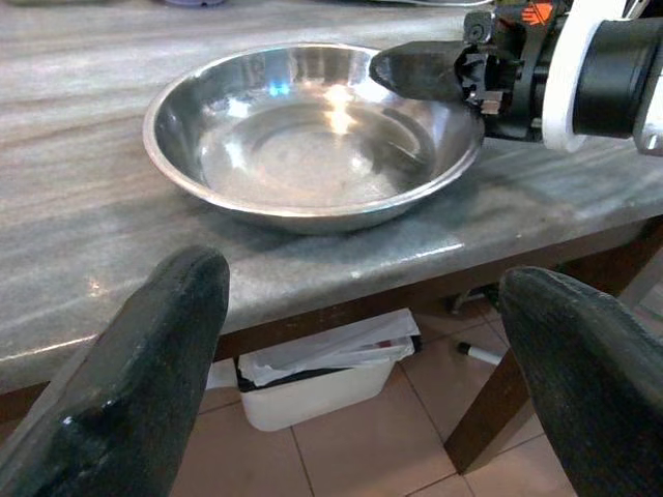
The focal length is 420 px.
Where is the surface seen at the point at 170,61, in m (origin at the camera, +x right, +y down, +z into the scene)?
(-0.117, -0.129, 0.294)

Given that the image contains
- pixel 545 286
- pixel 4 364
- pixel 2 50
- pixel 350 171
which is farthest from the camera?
pixel 2 50

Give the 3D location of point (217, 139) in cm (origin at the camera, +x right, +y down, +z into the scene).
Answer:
(-6.5, -5.7, 22.6)

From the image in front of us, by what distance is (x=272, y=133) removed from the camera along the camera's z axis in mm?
234

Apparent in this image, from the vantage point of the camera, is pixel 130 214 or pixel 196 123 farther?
pixel 196 123

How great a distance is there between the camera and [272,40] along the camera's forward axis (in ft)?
1.12

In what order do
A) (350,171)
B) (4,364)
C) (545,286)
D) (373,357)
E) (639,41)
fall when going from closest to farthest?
1. (545,286)
2. (4,364)
3. (639,41)
4. (350,171)
5. (373,357)

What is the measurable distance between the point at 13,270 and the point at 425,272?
0.16 m

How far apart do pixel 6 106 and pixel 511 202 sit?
0.906ft

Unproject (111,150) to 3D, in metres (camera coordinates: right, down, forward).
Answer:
(-0.114, -0.048, 0.212)

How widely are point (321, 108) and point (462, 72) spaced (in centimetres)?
8.8

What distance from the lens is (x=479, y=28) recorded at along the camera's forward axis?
17.8 centimetres

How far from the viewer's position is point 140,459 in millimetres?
61

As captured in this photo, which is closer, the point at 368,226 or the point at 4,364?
the point at 4,364

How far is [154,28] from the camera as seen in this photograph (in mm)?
344

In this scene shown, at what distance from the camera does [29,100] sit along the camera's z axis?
0.24 metres

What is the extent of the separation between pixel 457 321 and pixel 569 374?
103.9cm

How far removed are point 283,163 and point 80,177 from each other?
95 millimetres

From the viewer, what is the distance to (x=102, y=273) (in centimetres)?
15.6

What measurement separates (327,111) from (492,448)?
0.70m

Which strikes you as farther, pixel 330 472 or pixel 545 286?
pixel 330 472

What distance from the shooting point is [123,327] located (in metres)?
0.07

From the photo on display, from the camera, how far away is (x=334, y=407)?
2.788ft
